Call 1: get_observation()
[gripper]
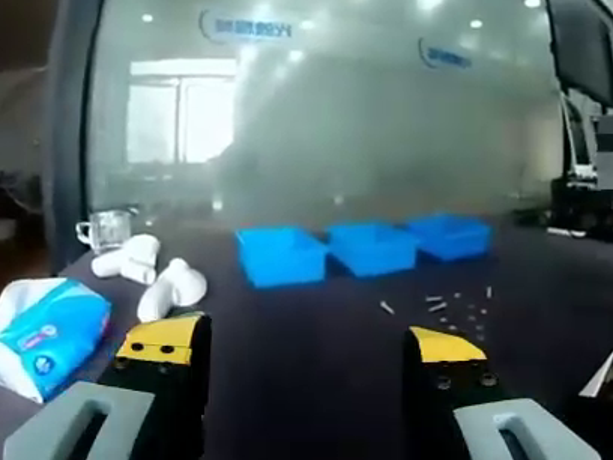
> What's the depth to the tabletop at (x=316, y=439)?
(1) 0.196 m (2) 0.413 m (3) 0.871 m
(1) 0.196 m
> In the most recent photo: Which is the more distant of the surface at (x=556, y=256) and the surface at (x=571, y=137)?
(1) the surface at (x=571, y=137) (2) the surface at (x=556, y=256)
(1) the surface at (x=571, y=137)
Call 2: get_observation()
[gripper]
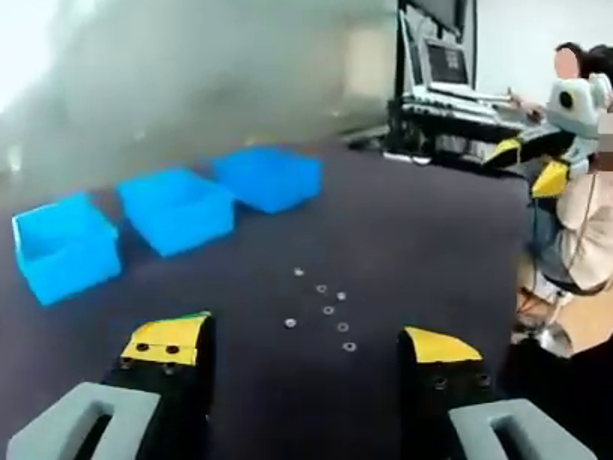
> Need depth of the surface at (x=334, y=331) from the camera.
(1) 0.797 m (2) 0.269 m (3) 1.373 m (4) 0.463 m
(2) 0.269 m
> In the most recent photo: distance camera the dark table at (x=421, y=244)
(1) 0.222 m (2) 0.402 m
(2) 0.402 m
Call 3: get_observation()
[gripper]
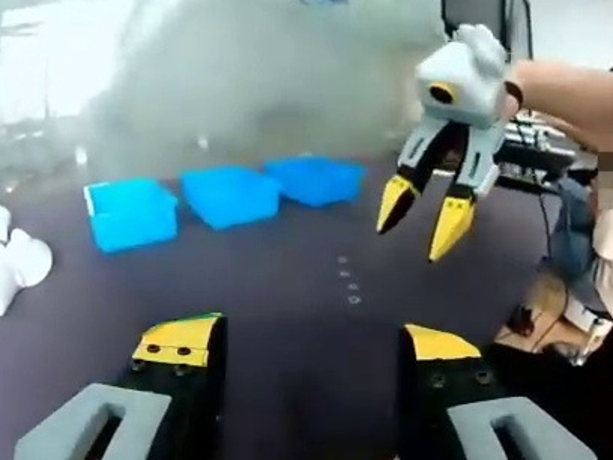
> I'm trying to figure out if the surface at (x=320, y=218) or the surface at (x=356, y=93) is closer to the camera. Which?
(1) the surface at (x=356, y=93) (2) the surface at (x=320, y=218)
(2) the surface at (x=320, y=218)
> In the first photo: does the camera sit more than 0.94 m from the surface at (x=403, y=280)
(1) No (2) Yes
(1) No
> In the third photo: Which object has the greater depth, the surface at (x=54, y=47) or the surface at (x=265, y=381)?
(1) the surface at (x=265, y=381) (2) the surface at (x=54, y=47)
(2) the surface at (x=54, y=47)
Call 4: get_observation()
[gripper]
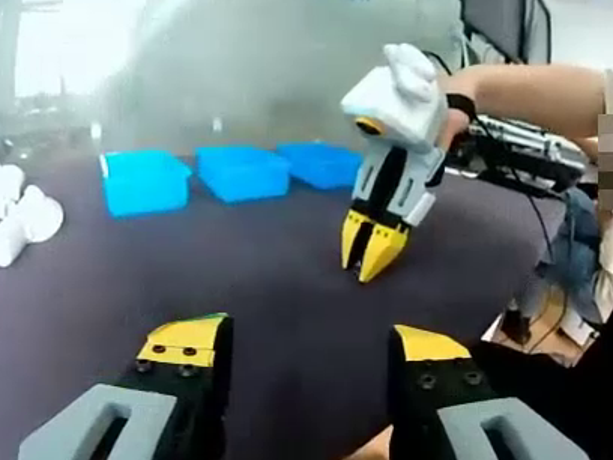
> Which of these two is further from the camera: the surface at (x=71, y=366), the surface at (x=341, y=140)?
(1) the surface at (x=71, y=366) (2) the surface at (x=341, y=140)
(2) the surface at (x=341, y=140)
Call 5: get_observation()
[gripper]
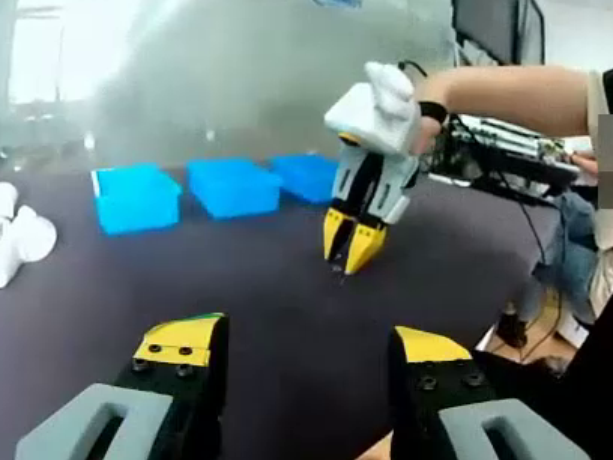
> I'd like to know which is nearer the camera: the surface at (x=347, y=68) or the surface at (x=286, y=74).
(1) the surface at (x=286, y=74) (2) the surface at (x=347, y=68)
(1) the surface at (x=286, y=74)
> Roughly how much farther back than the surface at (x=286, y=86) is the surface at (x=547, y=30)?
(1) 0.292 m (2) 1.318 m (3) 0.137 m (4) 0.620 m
(2) 1.318 m
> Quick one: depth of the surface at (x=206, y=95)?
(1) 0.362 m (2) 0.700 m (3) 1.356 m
(2) 0.700 m
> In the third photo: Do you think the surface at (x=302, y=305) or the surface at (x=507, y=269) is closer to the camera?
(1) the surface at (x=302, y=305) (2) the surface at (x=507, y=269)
(1) the surface at (x=302, y=305)
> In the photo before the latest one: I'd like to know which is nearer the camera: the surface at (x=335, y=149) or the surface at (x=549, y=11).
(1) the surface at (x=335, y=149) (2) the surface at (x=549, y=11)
(1) the surface at (x=335, y=149)
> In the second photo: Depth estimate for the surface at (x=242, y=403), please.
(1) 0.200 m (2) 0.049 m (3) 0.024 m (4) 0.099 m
(1) 0.200 m
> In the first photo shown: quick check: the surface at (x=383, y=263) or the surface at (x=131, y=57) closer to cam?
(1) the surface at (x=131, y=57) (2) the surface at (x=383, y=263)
(2) the surface at (x=383, y=263)
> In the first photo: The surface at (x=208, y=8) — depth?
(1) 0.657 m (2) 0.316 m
(1) 0.657 m
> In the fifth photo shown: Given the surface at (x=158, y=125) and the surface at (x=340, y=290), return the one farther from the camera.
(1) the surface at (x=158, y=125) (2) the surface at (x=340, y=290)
(1) the surface at (x=158, y=125)
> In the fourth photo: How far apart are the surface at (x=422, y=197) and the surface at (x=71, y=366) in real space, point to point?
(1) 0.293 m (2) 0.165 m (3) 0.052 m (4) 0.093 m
(1) 0.293 m
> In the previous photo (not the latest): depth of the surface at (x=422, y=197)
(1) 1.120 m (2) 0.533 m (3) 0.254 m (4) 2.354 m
(3) 0.254 m
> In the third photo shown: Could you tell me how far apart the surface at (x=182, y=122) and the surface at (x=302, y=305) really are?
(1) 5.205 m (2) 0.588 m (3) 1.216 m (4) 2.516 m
(2) 0.588 m
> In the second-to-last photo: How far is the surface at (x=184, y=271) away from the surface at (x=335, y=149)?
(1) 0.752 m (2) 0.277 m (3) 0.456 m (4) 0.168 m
(3) 0.456 m
